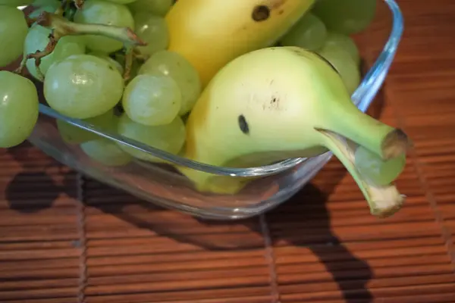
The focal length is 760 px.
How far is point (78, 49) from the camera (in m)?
0.293
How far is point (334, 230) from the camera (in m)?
0.351
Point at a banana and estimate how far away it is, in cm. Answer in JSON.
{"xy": [285, 122], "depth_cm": 26.1}
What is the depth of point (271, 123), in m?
0.266
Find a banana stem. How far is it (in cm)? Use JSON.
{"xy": [368, 132], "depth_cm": 23.4}
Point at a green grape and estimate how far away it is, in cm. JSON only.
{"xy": [83, 86], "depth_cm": 27.7}
